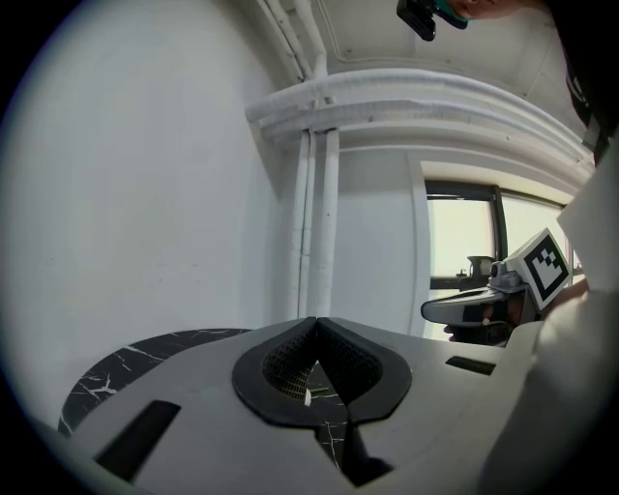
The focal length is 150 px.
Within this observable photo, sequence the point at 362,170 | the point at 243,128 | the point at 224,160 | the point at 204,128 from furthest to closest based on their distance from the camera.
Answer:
the point at 362,170 > the point at 243,128 > the point at 224,160 > the point at 204,128

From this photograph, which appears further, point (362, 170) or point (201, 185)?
point (362, 170)

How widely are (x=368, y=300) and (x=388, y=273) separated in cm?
21.9

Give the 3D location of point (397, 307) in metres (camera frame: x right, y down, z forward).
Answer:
(0.555, 0.393, 0.830)

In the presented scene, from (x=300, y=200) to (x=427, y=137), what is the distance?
3.665 feet

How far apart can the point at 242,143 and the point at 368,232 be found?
97.8cm

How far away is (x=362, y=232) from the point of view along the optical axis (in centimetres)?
93.2

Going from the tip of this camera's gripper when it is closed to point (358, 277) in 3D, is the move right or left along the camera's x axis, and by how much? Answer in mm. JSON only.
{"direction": "right", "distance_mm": 293}

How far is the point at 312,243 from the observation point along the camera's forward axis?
84.3 cm

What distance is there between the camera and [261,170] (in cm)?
93.4

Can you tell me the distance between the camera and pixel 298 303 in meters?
0.823

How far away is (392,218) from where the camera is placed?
88.1cm

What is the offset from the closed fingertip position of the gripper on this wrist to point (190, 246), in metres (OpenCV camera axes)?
(-0.534, -0.059, 0.414)

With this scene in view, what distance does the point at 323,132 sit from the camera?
0.876 metres

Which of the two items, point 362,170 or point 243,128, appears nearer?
point 243,128

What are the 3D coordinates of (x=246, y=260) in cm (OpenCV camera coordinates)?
(-40.5, 8.1, 85.2)

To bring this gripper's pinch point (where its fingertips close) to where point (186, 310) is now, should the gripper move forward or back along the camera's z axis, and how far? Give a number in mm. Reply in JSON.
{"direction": "forward", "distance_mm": 378}

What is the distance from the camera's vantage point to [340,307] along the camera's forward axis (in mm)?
935

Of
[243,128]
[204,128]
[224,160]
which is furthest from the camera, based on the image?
[243,128]

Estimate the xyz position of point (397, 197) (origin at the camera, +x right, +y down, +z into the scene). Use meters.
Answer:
(0.571, -0.335, 0.877)

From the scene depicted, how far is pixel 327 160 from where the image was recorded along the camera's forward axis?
84.1cm

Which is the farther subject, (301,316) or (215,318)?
(301,316)

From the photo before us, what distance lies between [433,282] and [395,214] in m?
0.673

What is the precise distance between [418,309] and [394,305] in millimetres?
170

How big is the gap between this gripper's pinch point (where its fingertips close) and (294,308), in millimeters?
786

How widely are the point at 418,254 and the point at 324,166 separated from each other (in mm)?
826

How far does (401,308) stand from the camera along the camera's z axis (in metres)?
0.821
